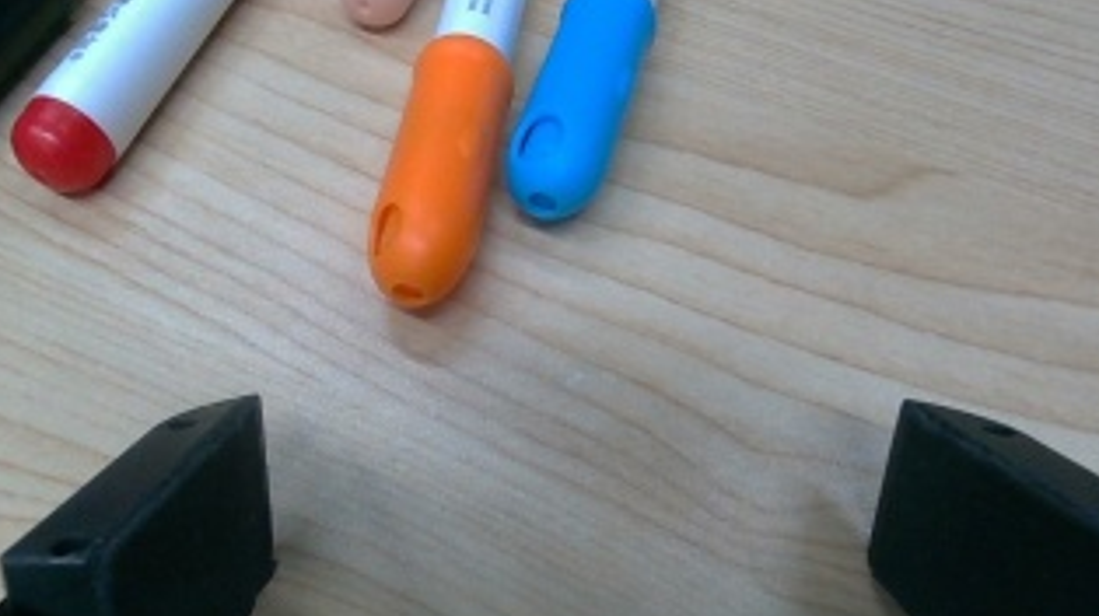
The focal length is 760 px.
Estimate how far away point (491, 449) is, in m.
0.110
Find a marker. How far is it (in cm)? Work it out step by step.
Location: (446, 148)
Opposite edges: (399, 131), (500, 160)
Size in pixels = sqrt((500 - 399)^2 + (160 - 131)^2) = 105 px
Physical size ≈ 1.6 cm
Depth = focal length * physical size / size in pixels = 760 * 1.6 / 105 = 11.6 cm
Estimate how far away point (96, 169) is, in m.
0.128
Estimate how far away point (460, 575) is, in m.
0.102
